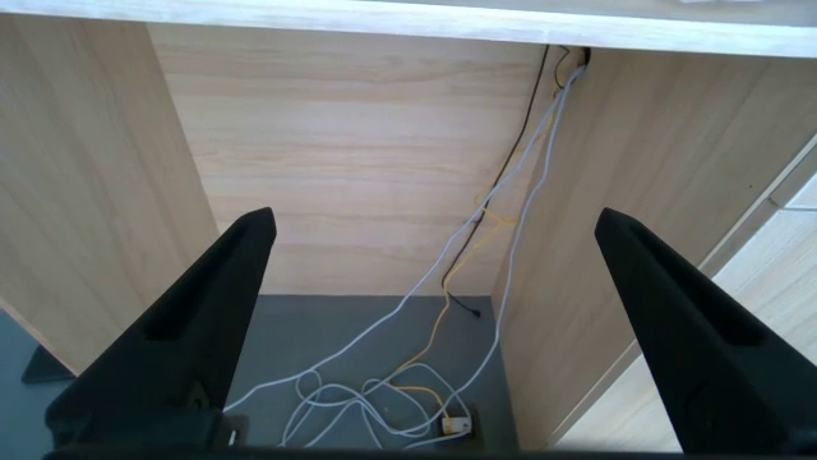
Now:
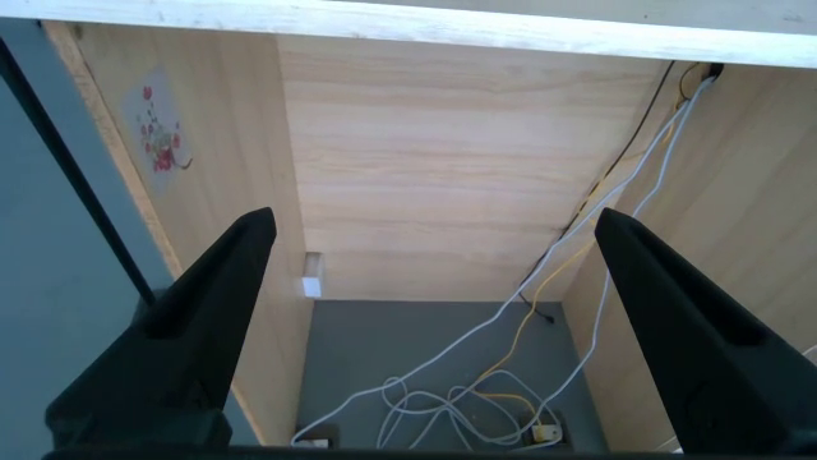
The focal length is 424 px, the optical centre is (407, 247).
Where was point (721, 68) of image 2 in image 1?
[589, 56]
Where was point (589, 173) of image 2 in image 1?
[488, 164]
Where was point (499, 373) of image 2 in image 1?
[417, 366]
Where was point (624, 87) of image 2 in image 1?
[503, 77]
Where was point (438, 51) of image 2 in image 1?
[309, 43]
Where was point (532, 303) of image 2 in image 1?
[461, 298]
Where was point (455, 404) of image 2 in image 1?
[366, 396]
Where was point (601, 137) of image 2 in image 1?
[492, 128]
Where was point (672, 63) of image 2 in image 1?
[548, 51]
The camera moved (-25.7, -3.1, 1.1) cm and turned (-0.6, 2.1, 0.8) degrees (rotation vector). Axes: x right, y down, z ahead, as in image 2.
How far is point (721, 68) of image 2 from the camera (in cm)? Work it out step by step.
Same point in image 1: (589, 56)
Lens distortion: small
Corrected for the turn = (589, 56) rotated by (0.6, -2.1, -0.8) degrees = (569, 51)
Parallax in x = 569 - 721 = -152 px
Pixels from centre = 569 - 407 = 162 px
Depth = (focal length × move right - pixels from centre × move ahead) / parallax = (424 × (-25.7) - 162 × 1.1) / (-152) = (-10896.8 - 178.2) / (-152) = -11075 / (-152) = 72.9 cm
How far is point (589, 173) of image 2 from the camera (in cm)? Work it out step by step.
Same point in image 1: (488, 164)
Lens distortion: small
Corrected for the turn = (488, 164) rotated by (0.6, -2.1, -0.8) degrees = (471, 159)
Parallax in x = 471 - 589 = -118 px
Pixels from centre = 471 - 407 = 64 px
Depth = (focal length × move right - pixels from centre × move ahead) / parallax = (424 × (-25.7) - 64 × 1.1) / (-118) = (-10896.8 - 70.4) / (-118) = -10967.2 / (-118) = 92.9 cm
